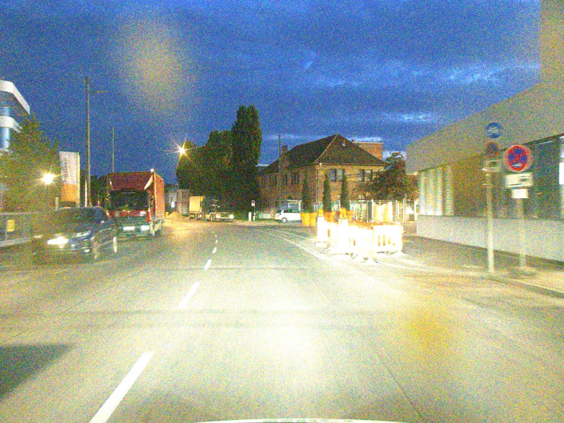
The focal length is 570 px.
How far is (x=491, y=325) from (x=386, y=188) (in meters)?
61.6

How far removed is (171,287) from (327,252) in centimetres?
1075

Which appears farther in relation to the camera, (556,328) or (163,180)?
(163,180)

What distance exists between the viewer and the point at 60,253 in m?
17.5

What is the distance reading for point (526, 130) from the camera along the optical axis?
18293 mm

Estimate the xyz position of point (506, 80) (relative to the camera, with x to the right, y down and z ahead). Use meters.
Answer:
(5.15, -2.85, 13.07)

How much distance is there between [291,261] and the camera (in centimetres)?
1732

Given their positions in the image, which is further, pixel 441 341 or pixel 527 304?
pixel 527 304

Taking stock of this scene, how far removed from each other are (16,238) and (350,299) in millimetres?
19103

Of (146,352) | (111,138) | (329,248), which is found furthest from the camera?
(111,138)

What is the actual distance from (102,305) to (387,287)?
18.3 ft

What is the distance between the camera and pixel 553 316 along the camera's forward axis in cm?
847

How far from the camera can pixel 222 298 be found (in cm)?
993

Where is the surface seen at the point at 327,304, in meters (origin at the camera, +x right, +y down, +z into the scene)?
(0.76, 1.47, 9.51)

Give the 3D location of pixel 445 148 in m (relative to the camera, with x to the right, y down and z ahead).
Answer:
(7.66, -2.82, 26.78)

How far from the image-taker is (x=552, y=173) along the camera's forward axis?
16798mm

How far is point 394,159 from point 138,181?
144 ft

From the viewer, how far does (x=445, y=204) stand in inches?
1068

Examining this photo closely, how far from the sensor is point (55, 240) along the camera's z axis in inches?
681

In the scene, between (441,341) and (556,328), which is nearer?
(441,341)

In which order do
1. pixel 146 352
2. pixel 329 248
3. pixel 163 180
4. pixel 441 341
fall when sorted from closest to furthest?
pixel 146 352 < pixel 441 341 < pixel 329 248 < pixel 163 180

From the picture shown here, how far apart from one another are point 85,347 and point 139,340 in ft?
2.09

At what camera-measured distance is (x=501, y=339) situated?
22.8 ft
